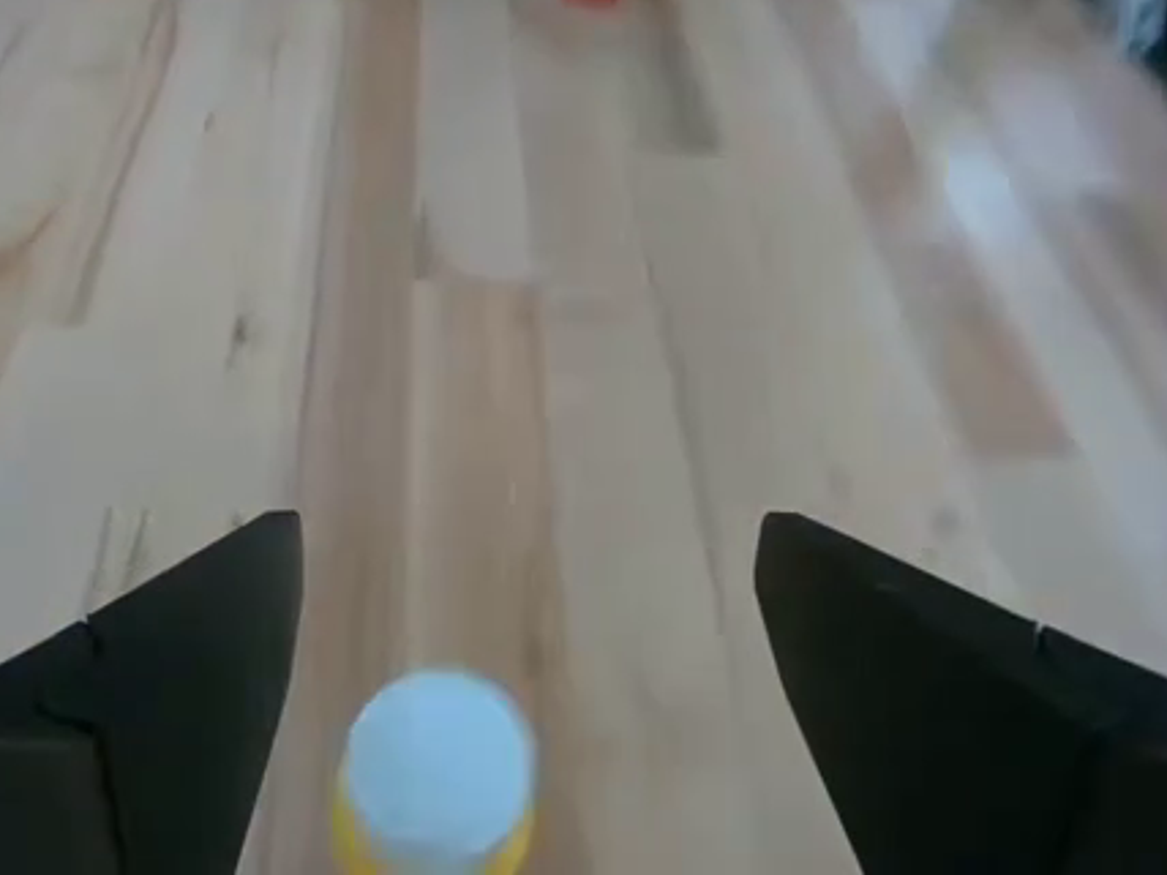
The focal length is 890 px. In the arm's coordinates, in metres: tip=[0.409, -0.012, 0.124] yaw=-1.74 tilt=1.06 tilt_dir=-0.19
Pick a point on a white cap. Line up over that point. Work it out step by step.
White cap: at (440, 753)
Where the gripper would land: (490, 833)
Error right in the image ≈ -0.013 m
Error up in the image ≈ -0.014 m, after correcting for the viewing angle (in raw pixels, the point is above the landing spot)
Image right, in the arm's axes = (cos(yaw), sin(yaw)) = (cos(-1.74), sin(-1.74)) = (-0.168, -0.986)
Image up, in the arm's axes = (-sin(yaw), cos(yaw)) = (0.986, -0.168)
Move = error right × image right + error up × image up = -0.013 × (-0.168, -0.986) + (-0.014) × (0.986, -0.168) = (-0.012, 0.015) m
Goal = tip + move = (0.409, -0.012) + (-0.012, 0.015) = (0.397, 0.003) m
Length of the move = √((-0.012)² + 0.015²) = 0.019 m
Already lined up (within 0.02 m)? 0.019 < 0.02, so yes
